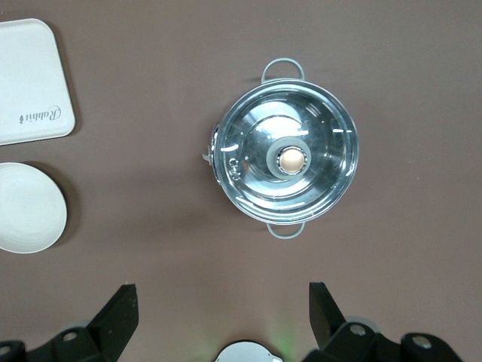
Comparing the pot at (282,156) with the plate at (32,201), the nearer to the camera is the pot.
The pot at (282,156) is roughly 24.2 centimetres across.
Taking depth into account, the plate at (32,201) and the pot at (282,156) are 55.0 centimetres apart.
